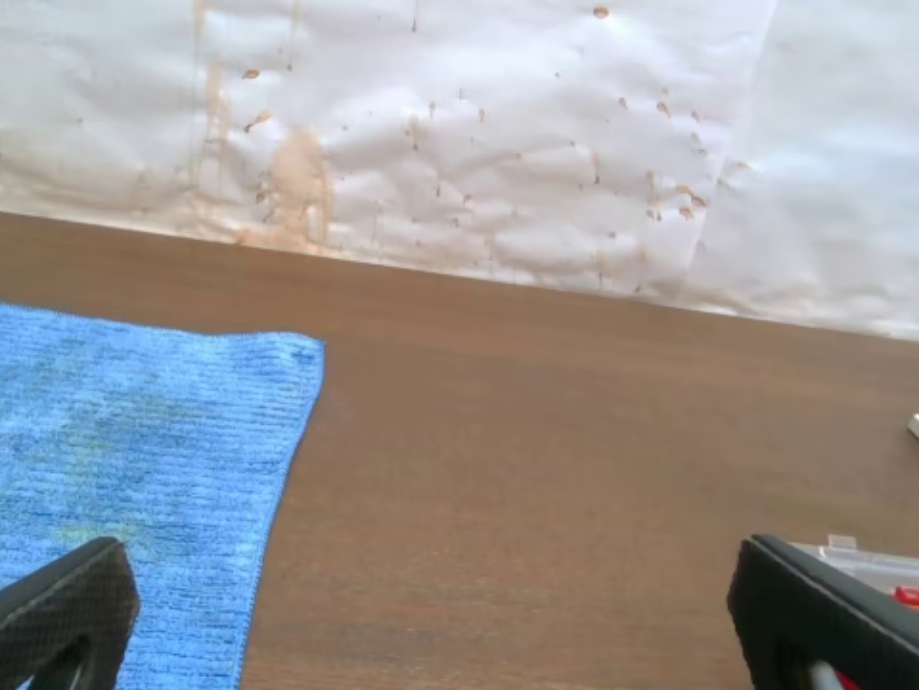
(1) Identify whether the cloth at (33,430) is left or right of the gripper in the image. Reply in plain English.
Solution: Looks like left.
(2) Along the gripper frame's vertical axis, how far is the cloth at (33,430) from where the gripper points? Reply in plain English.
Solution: Go 12.0 cm down.
